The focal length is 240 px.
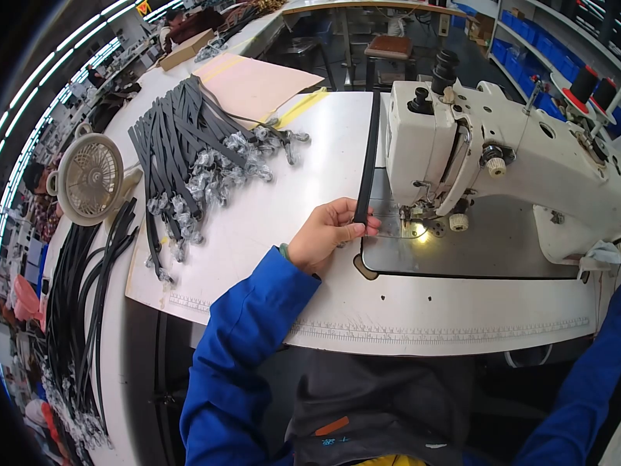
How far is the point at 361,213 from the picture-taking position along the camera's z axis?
0.308 metres

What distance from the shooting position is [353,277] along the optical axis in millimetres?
328

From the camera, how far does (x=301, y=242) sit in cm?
29.0

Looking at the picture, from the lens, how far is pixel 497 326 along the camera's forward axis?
0.813ft

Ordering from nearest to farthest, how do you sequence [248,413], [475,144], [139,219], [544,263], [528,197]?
[475,144]
[528,197]
[248,413]
[544,263]
[139,219]

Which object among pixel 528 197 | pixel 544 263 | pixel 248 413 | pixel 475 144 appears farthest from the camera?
pixel 544 263

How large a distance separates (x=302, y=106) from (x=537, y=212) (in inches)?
21.16

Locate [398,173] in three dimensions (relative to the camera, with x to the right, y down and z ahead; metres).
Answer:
(0.074, -0.053, 0.191)

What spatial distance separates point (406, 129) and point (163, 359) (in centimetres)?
74.3

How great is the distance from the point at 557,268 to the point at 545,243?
0.058 metres

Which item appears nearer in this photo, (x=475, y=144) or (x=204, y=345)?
(x=475, y=144)

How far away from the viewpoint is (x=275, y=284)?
0.920 feet

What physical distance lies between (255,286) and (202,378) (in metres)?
0.143

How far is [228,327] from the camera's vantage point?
26.8 centimetres

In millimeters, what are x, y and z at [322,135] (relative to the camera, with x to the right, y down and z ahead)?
(20, -191, 438)

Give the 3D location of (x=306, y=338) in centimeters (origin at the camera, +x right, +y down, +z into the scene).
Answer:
(-0.9, 14.5, 30.7)

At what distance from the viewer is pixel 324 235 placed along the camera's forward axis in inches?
11.37

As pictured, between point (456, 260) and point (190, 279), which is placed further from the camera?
point (190, 279)

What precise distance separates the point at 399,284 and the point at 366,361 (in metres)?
0.158

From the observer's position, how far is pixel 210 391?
216 mm

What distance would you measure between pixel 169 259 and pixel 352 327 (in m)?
0.366

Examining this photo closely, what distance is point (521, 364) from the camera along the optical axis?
50.6cm

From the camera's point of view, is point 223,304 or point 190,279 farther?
point 190,279
